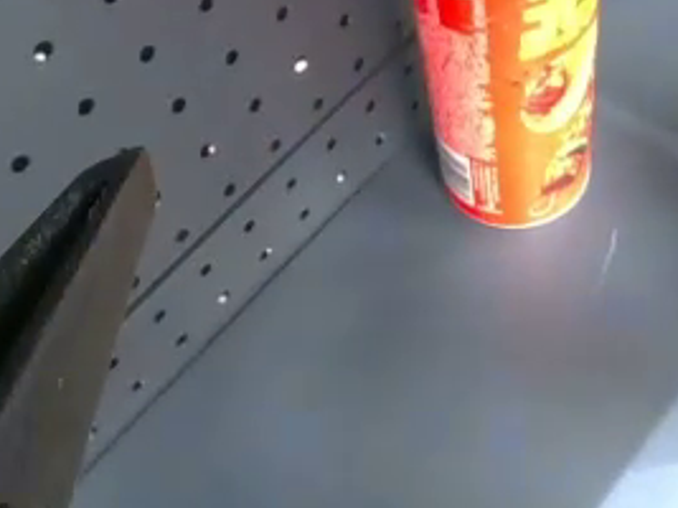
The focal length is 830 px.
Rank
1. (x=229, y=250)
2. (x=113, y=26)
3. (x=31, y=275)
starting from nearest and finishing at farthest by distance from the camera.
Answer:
(x=31, y=275) → (x=113, y=26) → (x=229, y=250)

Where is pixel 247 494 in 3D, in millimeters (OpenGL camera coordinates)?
(-33, -89, -319)

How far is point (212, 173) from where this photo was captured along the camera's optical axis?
0.295 meters

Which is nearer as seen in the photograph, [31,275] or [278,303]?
[31,275]

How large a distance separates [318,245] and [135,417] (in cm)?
10.2

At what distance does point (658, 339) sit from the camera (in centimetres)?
31.6

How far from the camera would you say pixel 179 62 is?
25.7 centimetres

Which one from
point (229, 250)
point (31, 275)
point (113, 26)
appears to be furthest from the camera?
point (229, 250)

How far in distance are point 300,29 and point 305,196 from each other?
0.250 feet

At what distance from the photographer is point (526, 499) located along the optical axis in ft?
0.976

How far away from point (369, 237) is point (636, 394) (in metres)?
0.127

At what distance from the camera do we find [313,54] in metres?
0.304

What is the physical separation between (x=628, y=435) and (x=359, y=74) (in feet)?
0.564

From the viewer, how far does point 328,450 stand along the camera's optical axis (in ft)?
1.053

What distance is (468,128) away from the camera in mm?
303

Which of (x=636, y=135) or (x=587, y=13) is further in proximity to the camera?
(x=636, y=135)

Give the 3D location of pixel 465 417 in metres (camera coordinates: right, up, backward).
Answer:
(0.049, -0.062, -0.317)

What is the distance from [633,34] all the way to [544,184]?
11.6 cm

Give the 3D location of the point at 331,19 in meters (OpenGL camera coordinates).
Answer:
(-0.002, 0.086, -0.301)

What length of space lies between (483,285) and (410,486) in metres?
0.086

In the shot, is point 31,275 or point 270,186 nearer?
point 31,275

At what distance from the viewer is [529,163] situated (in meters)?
0.313

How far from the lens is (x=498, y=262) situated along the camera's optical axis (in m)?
0.346
